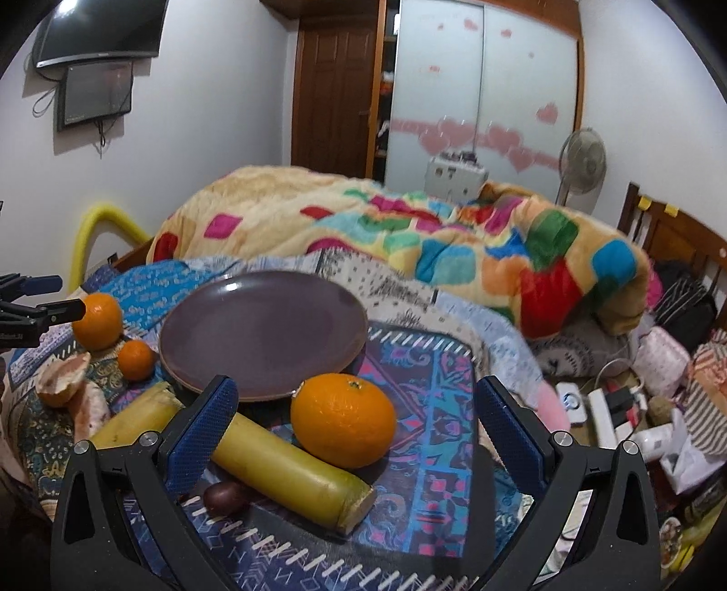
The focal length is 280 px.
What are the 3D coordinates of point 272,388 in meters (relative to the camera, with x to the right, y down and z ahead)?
(-0.056, 0.060, 0.181)

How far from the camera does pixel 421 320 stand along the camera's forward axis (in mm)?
278

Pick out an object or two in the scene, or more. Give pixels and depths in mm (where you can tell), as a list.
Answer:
- sliding wardrobe (481, 90): 1377 mm
- brown wooden door (336, 86): 2029 mm
- television (99, 32)
- fan (583, 159)
- wooden headboard (673, 232)
- colourful patchwork blanket (454, 246): 560 mm

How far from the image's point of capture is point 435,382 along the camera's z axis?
8.45 inches

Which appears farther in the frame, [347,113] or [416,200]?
[347,113]

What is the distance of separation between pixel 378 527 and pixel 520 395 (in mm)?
352

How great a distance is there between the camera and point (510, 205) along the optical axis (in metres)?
0.687

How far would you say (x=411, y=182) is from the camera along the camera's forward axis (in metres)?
1.871

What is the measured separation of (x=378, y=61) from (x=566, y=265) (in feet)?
6.278

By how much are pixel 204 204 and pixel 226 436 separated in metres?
0.726

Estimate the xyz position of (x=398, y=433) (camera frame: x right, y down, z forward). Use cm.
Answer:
(3.0, 9.0, 17.5)

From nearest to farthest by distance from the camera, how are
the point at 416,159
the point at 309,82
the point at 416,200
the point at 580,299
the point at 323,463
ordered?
the point at 323,463 → the point at 580,299 → the point at 416,200 → the point at 416,159 → the point at 309,82

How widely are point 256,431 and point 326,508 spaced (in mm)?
57

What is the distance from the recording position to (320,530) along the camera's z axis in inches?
4.55

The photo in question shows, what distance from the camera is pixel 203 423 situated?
3.04 inches

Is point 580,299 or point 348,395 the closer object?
point 348,395

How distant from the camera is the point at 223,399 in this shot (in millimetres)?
94

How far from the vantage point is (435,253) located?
53.5 cm
